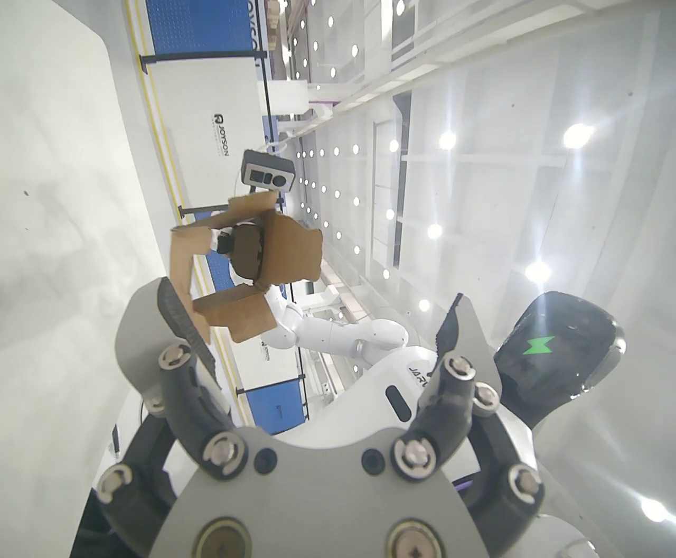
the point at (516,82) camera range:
331 cm.
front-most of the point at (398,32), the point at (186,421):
The point at (186,421).
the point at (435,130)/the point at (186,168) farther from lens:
The point at (435,130).
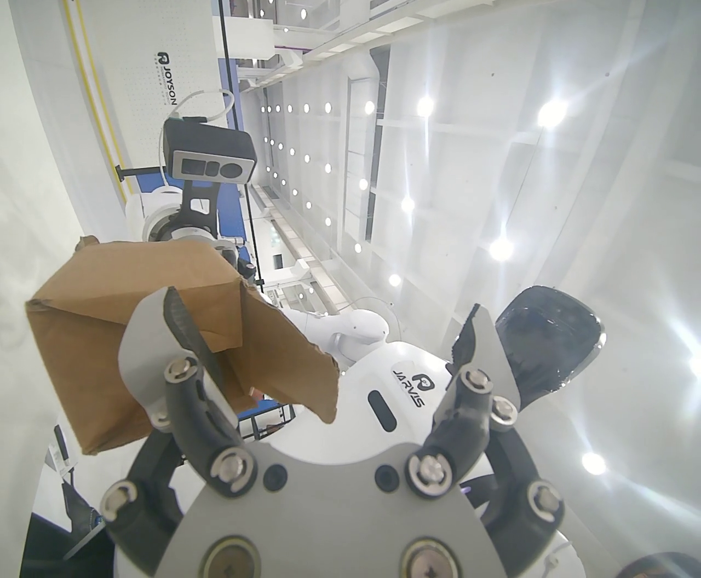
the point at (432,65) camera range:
403 cm.
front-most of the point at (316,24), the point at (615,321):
The point at (615,321).
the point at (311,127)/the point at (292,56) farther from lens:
The point at (311,127).
